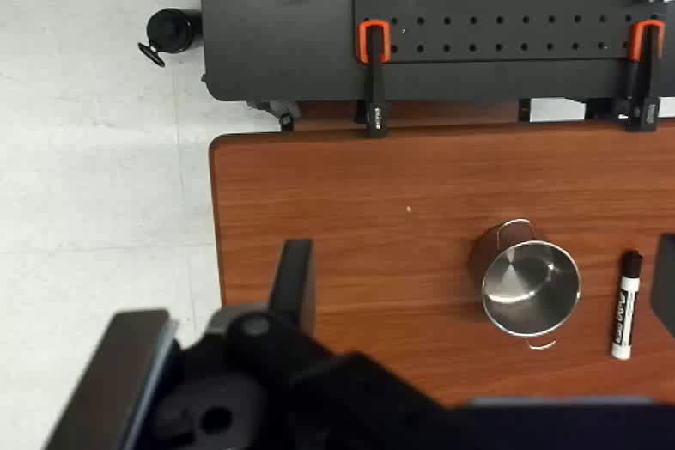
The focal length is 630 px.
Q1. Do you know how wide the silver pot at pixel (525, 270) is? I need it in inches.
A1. 4.5 in

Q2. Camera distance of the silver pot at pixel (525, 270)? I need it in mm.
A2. 666 mm

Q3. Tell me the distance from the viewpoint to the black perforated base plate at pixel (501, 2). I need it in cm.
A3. 60.7 cm

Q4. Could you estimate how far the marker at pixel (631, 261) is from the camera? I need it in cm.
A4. 68.3 cm

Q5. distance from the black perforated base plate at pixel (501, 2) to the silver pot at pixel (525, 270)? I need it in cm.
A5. 27.5 cm

